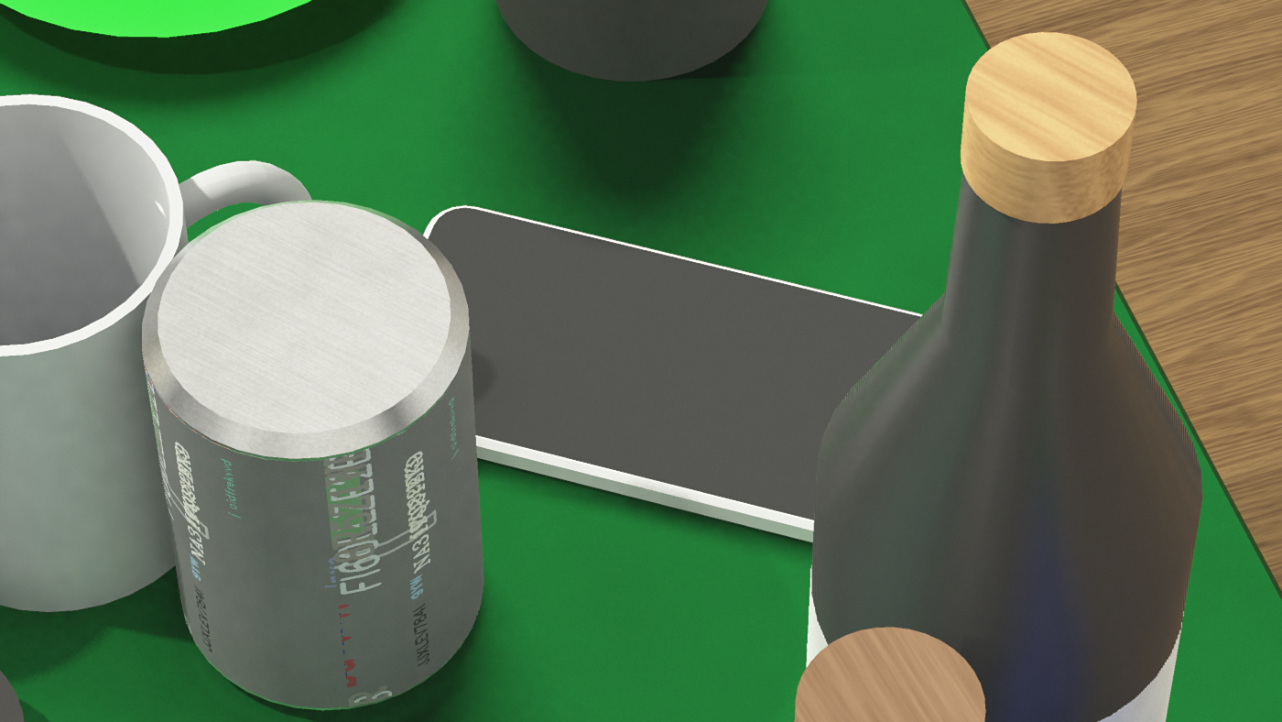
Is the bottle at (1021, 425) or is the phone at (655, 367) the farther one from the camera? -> The phone.
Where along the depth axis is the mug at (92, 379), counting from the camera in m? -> Roughly 0.989 meters.
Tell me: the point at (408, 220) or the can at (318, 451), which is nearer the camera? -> The can at (318, 451).
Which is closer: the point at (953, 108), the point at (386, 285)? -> The point at (386, 285).
